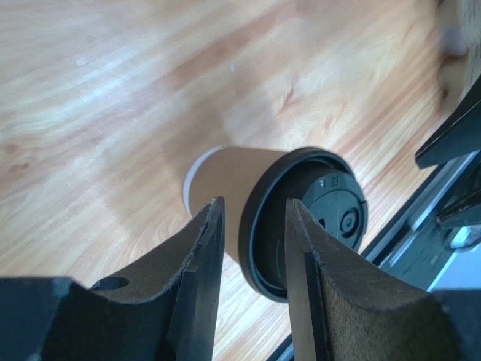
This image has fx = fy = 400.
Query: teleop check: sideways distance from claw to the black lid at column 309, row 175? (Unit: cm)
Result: It comes to 2.8 cm right.
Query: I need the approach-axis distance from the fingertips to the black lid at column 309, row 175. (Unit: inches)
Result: The black lid at column 309, row 175: 1.8 in.
